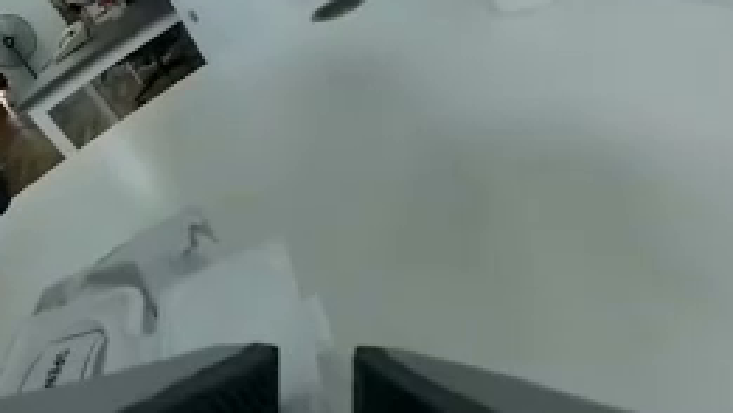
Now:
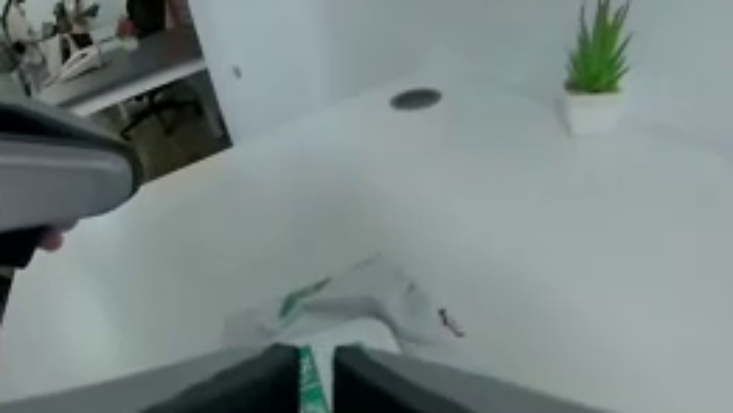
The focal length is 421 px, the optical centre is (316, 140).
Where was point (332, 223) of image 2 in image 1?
[210, 166]
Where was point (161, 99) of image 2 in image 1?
[169, 54]
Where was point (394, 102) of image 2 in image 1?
[317, 15]
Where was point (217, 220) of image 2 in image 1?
[118, 180]
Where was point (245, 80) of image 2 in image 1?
[202, 22]
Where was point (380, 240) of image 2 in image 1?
[247, 180]
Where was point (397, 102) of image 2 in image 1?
[320, 14]
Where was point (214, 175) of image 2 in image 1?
[132, 132]
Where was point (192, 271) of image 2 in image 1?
[82, 238]
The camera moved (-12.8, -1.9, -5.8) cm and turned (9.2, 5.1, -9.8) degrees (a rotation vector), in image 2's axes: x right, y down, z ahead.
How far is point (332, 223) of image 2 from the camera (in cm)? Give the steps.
Same point in image 1: (210, 166)
Lens distortion: small
Corrected for the turn = (210, 166) rotated by (-9.2, -5.1, 9.8) degrees = (158, 214)
Parallax in x = 158 - 332 = -174 px
Pixels from centre = 158 - 316 = -158 px
Depth = (focal length * move right - pixels from centre * move ahead) / parallax = (421 * (-12.8) - (-158) * (-5.8)) / (-174) = (-5388.8 - 916.4) / (-174) = -6305.2 / (-174) = 36.2 cm
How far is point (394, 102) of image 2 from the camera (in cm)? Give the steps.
Same point in image 1: (317, 15)
Lens distortion: small
Corrected for the turn = (317, 15) rotated by (-9.2, -5.1, 9.8) degrees = (295, 84)
Parallax in x = 295 - 394 = -99 px
Pixels from centre = 295 - 316 = -21 px
Depth = (focal length * move right - pixels from centre * move ahead) / parallax = (421 * (-12.8) - (-21) * (-5.8)) / (-99) = (-5388.8 - 121.8) / (-99) = -5510.6 / (-99) = 55.7 cm
